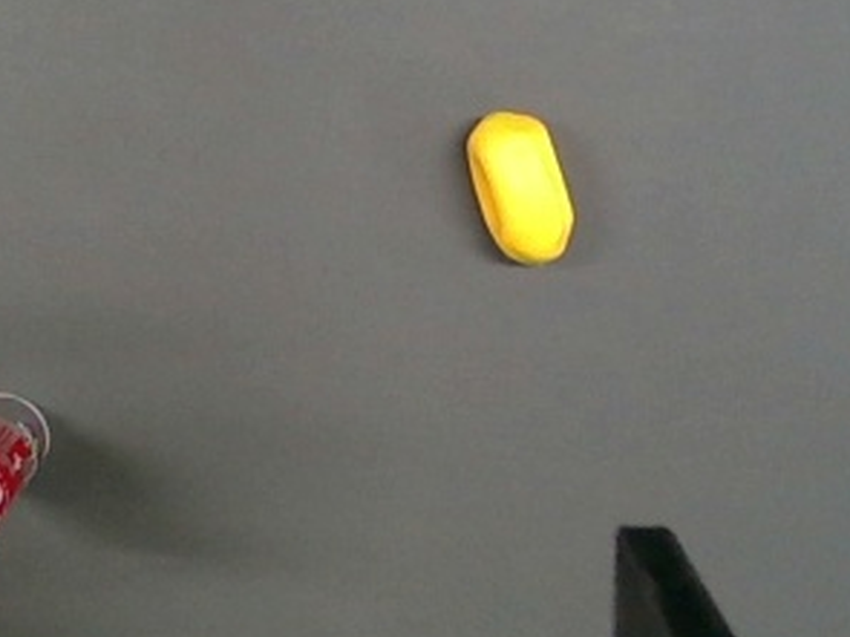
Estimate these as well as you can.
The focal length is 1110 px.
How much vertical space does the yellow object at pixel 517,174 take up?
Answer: It's 4.6 centimetres tall.
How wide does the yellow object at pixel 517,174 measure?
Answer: Around 4.4 centimetres across.
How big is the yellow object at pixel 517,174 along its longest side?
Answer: About 7.9 centimetres, I think.
